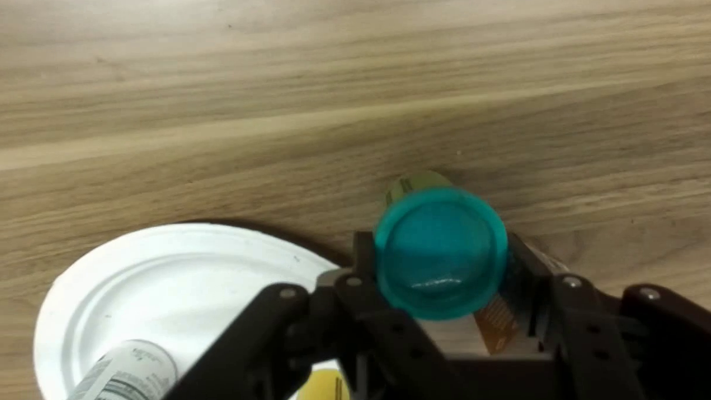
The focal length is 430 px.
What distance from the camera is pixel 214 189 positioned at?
0.753 feet

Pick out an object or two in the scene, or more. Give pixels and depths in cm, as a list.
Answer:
- teal lid [441,279]: 16.4 cm

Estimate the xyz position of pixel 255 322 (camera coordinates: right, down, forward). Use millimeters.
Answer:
(-24, 30, 105)

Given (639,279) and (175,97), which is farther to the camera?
(639,279)

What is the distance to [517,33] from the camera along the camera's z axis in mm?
200

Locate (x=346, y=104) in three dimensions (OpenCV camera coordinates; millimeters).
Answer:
(-4, -47, 213)

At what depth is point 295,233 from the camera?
0.780 feet

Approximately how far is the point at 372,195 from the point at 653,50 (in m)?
0.15

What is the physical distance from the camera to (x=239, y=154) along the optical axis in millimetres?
223

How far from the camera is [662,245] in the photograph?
23.6 cm

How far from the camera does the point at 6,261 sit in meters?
0.25

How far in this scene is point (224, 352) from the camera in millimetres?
94

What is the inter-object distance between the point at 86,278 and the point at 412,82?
0.20m

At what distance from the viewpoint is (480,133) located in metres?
0.22

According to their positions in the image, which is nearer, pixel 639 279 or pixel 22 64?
pixel 22 64

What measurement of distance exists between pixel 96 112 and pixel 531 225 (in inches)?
9.18

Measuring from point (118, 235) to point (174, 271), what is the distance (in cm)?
3.6

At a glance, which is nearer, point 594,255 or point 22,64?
point 22,64
